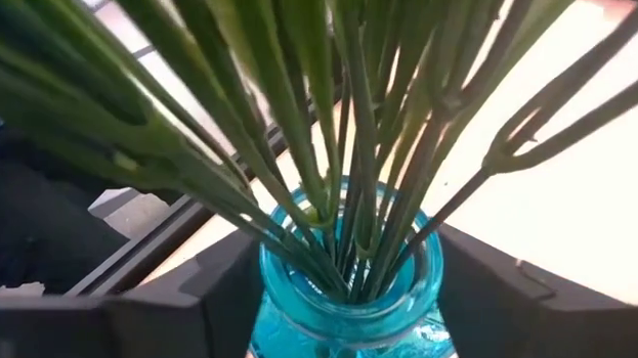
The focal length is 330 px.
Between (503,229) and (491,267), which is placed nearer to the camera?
(491,267)

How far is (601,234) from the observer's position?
9.18 inches

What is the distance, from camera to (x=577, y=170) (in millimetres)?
272

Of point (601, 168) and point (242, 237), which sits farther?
point (601, 168)

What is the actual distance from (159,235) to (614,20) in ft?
1.968

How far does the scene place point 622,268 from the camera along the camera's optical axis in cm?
21.7

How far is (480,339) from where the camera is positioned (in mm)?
77

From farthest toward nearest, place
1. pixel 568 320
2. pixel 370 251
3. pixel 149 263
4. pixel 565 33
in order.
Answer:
pixel 565 33
pixel 149 263
pixel 370 251
pixel 568 320

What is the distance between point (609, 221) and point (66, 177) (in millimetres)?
763

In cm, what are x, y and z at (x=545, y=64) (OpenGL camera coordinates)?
(25.5, 12.8, -37.2)

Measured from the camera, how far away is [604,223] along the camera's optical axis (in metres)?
0.239

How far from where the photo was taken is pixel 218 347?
66 mm

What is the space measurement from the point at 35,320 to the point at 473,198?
0.863 feet

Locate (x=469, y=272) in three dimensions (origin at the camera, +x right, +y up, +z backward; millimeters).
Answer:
(37, -23, -80)

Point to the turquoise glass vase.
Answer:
(342,309)

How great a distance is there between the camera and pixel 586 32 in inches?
16.57

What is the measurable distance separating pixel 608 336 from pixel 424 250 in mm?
50

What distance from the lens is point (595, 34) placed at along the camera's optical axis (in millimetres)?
418
